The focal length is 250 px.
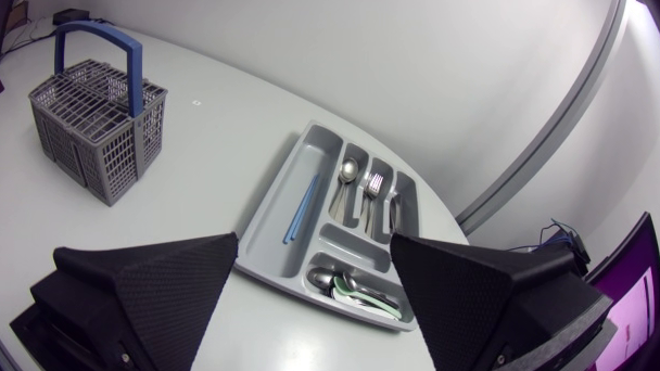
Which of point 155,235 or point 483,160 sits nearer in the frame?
point 155,235

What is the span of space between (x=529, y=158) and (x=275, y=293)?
656 millimetres

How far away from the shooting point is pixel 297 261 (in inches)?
12.68

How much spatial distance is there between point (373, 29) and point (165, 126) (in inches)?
22.37

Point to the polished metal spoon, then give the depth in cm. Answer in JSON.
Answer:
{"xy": [350, 171], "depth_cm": 52.5}

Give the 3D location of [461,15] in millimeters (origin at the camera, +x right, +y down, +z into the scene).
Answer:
(374, -461, 490)

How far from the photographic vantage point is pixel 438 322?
0.233 feet

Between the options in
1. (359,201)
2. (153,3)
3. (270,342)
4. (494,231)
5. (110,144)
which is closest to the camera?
(110,144)

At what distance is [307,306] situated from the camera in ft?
0.99

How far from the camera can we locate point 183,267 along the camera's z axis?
0.210 ft

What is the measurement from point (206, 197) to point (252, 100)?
33.8cm

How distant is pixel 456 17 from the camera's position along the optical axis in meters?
0.50

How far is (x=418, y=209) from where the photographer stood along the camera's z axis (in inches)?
19.17

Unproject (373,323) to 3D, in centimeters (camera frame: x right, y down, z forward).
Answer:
(6.3, 19.3, 30.3)

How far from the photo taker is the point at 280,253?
0.34 metres

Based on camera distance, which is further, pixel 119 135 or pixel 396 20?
pixel 396 20

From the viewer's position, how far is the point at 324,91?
2.328ft

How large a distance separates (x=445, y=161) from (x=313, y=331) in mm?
727
